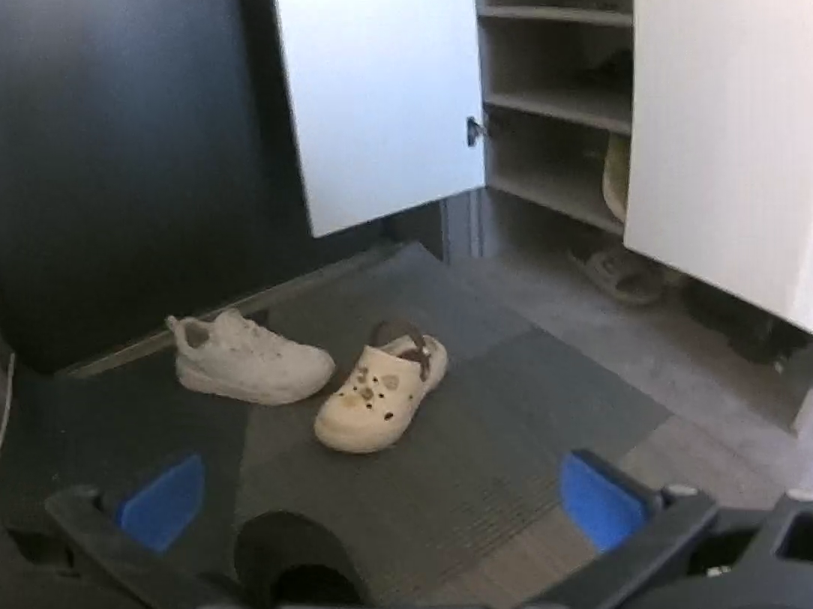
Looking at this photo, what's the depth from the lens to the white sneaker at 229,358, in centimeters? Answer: Somewhere near 85.9 cm.
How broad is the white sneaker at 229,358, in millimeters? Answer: roughly 125 mm
